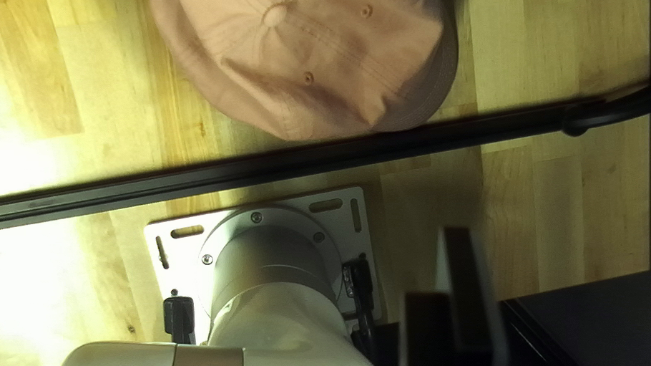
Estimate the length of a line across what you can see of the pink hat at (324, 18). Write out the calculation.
Actual size: about 19.2 cm
Edges: (154, 18), (450, 18)
Size in pixels = 450 - 154 = 296 px
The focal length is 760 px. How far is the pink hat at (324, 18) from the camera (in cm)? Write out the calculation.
Distance from the camera = focal length * actual size / size in pixels = 760 * 19.2 / 296 = 49.3 cm
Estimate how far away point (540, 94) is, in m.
0.658
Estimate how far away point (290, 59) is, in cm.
49.3
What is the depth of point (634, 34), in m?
0.653
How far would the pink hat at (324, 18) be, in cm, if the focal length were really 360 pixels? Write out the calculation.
Distance from the camera = focal length * actual size / size in pixels = 360 * 19.2 / 296 = 23.4 cm
